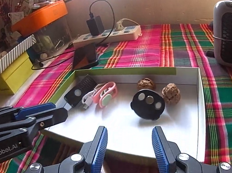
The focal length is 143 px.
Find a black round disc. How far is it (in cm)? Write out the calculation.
Location: (148, 104)
Edges: (140, 117), (155, 91)
Span in the image = √((155 − 140)² + (117 − 91)²) = 30 px
Physical span ≈ 4.1 cm
Depth = focal length × physical span ÷ span in the image = 143 × 4.1 ÷ 30 = 19.5 cm
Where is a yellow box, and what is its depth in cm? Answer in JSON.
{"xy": [11, 75], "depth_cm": 36.7}
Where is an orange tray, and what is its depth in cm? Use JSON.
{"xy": [41, 16], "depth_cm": 41.2}
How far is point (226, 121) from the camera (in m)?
0.161
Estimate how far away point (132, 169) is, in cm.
15.1
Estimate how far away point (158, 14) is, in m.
0.492
